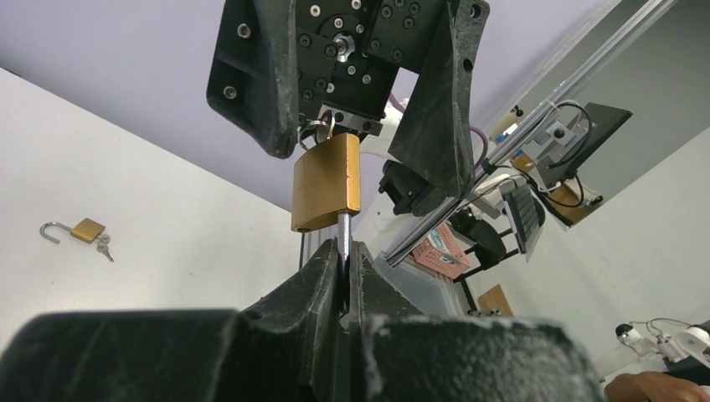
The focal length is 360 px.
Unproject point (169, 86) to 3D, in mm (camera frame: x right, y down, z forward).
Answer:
(-416, -258, 787)

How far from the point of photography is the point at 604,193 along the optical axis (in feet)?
8.21

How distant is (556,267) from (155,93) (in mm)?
2622

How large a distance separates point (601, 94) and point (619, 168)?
76.5cm

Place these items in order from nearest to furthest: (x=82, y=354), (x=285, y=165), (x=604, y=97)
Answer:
(x=82, y=354) → (x=285, y=165) → (x=604, y=97)

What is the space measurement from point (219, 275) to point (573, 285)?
7.914 ft

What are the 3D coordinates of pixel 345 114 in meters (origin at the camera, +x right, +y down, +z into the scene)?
(-0.009, -0.054, 0.218)

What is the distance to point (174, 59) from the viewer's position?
0.76 m

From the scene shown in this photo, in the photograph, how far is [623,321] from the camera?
6.706 ft

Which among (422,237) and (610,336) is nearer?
(422,237)

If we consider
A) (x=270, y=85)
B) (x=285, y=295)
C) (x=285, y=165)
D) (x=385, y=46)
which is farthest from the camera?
(x=285, y=165)

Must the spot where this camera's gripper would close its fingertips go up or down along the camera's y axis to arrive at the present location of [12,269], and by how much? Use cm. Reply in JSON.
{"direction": "down", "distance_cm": 6.9}

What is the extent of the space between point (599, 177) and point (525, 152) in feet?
7.00

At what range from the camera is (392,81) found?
0.731 ft

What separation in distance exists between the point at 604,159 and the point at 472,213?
1626mm

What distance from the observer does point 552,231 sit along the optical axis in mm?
2703

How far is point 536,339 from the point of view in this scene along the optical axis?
3.3cm

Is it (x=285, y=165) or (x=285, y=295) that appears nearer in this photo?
(x=285, y=295)

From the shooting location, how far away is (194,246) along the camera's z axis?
2.267 feet

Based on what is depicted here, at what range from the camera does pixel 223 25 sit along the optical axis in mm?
163

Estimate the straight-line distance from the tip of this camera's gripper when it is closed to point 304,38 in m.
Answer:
0.11

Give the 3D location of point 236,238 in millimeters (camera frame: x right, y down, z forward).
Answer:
(-263, 71, 774)

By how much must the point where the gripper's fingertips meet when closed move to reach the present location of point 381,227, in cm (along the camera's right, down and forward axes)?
(3.9, 1.9, 43.1)

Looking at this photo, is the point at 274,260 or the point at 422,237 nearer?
the point at 274,260

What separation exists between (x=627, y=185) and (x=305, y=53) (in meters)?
2.85

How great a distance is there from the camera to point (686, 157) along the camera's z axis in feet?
7.07

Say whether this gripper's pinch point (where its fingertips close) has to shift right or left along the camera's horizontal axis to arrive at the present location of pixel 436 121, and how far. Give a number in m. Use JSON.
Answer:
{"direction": "right", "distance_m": 0.044}
